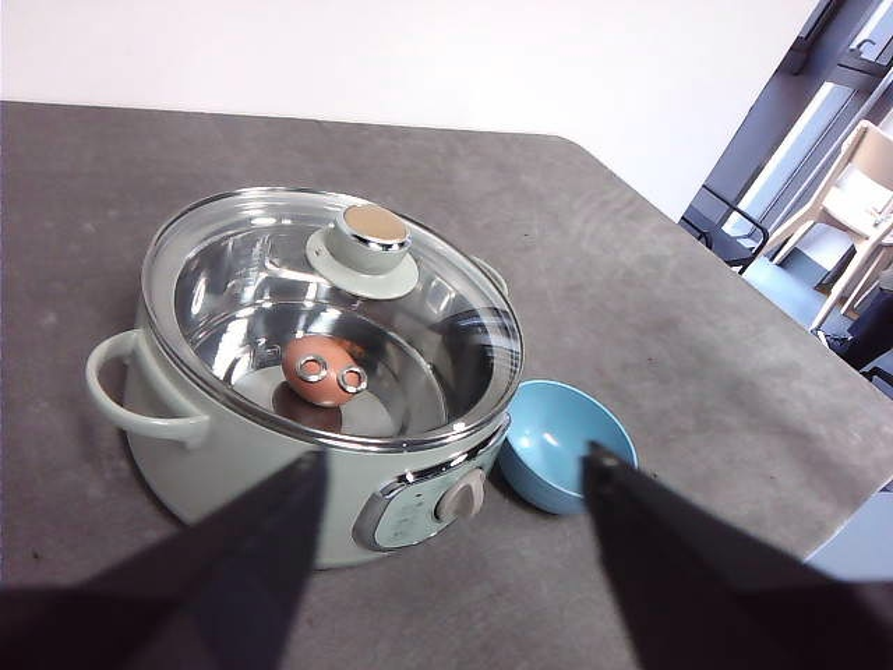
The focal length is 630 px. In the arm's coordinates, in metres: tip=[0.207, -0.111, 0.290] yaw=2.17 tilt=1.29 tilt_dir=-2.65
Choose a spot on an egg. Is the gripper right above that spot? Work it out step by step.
Egg: at (324, 370)
Spot straight below the gripper: below the image
Gap right in the image ≈ -0.025 m
Gap up in the image ≈ 0.238 m
Image right, in the arm's axes = (cos(yaw), sin(yaw)) = (cos(2.17), sin(2.17)) = (-0.564, 0.826)
Image up, in the arm's axes = (-sin(yaw), cos(yaw)) = (-0.826, -0.564)
Move = gap right × image right + gap up × image up = -0.025 × (-0.564, 0.826) + 0.238 × (-0.826, -0.564) = (-0.182, -0.155) m
New position = tip + move = (0.207, -0.111) + (-0.182, -0.155) = (0.025, -0.266) m
Length of the move = √((-0.182)² + (-0.155)²) = 0.239 m
Lined up (within 0.02 m)? 0.239 ≥ 0.02, so no
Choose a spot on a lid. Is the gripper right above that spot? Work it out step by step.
Lid: at (250, 264)
Spot straight below the gripper: below the image
Gap right in the image ≈ -0.093 m
Gap up in the image ≈ 0.298 m
Image right, in the arm's axes = (cos(yaw), sin(yaw)) = (cos(2.17), sin(2.17)) = (-0.564, 0.826)
Image up, in the arm's axes = (-sin(yaw), cos(yaw)) = (-0.826, -0.564)
Move = gap right × image right + gap up × image up = -0.093 × (-0.564, 0.826) + 0.298 × (-0.826, -0.564) = (-0.194, -0.245) m
New position = tip + move = (0.207, -0.111) + (-0.194, -0.245) = (0.013, -0.356) m
Length of the move = √((-0.194)² + (-0.245)²) = 0.313 m
Lined up (within 0.02 m)? 0.313 ≥ 0.02, so no
